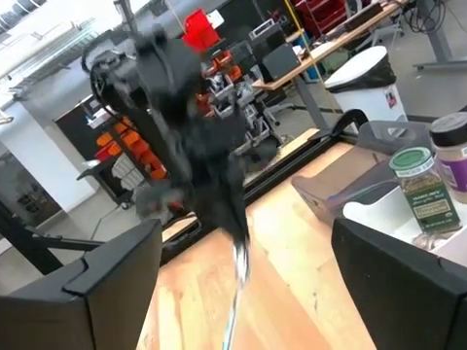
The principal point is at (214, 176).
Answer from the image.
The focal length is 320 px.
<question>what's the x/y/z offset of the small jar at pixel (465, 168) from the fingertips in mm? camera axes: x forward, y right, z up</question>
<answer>266, 291, 29</answer>
